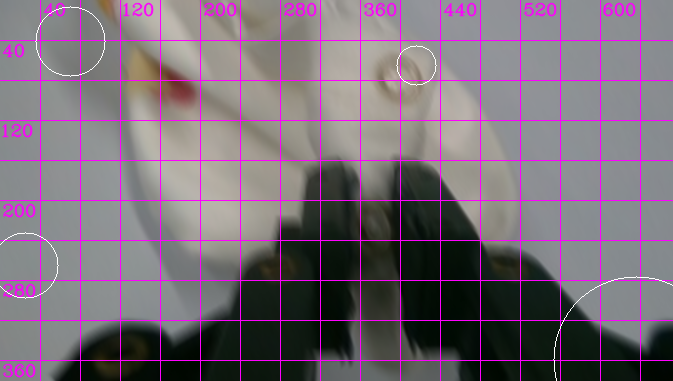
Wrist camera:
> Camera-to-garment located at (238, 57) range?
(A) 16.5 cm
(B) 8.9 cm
A
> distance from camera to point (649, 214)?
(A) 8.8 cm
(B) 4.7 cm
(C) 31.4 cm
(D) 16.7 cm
D
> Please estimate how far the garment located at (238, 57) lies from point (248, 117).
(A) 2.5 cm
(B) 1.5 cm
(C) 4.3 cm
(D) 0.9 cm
A
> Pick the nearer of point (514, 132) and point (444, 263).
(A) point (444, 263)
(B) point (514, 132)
A
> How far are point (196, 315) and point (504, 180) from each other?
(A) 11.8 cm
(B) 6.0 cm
A
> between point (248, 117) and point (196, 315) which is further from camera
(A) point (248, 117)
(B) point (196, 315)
A
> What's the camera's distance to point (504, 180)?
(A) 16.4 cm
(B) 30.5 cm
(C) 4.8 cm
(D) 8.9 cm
A
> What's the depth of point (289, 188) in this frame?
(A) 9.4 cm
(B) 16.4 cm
B
